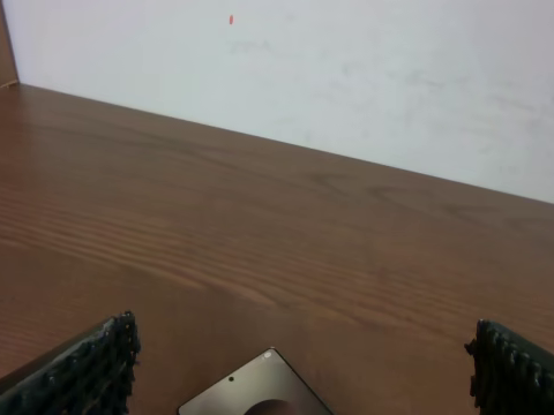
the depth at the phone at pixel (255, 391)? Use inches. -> Roughly 9.6 inches.
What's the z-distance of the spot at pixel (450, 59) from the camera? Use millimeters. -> 510 millimeters.
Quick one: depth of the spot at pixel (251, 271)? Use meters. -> That's 0.352 meters.
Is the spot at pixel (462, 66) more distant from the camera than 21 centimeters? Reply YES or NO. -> YES
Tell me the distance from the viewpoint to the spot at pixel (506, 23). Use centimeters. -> It's about 47.4 centimeters away.
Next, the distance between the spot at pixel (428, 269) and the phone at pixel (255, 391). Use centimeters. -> Just about 23.6 centimeters.
